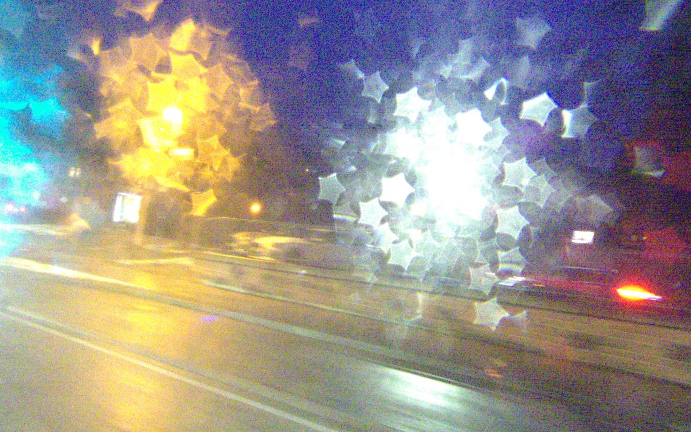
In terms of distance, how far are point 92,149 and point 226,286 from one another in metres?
27.0

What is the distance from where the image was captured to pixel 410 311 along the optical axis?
32.9 ft

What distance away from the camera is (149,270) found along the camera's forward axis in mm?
14342

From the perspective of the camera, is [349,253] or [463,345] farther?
[349,253]

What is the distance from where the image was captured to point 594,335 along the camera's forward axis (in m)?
8.24

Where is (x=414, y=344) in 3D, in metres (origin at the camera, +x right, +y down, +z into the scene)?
(1.22, 2.17, 8.03)

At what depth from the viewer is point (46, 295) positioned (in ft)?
28.3

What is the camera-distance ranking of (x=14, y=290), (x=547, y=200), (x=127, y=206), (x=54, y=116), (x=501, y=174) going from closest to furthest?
(x=14, y=290) → (x=54, y=116) → (x=127, y=206) → (x=547, y=200) → (x=501, y=174)

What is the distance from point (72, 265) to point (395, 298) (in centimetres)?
969

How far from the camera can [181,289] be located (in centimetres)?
1138

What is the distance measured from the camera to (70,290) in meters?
9.73

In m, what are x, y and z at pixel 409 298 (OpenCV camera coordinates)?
(1.40, 1.76, 10.10)

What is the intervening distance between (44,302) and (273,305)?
504 centimetres

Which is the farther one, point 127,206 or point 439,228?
point 439,228

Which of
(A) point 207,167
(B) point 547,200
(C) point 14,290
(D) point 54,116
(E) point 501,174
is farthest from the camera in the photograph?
(E) point 501,174

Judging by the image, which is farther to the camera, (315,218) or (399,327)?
(315,218)

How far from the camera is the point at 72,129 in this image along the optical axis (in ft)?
43.6

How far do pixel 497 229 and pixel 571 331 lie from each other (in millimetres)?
44933

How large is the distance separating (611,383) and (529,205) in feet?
144

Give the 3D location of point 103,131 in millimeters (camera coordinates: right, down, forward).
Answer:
(-8783, -2945, 16988)

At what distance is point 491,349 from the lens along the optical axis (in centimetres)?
885

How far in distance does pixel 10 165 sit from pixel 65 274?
373cm

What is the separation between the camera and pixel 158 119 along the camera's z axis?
18902mm
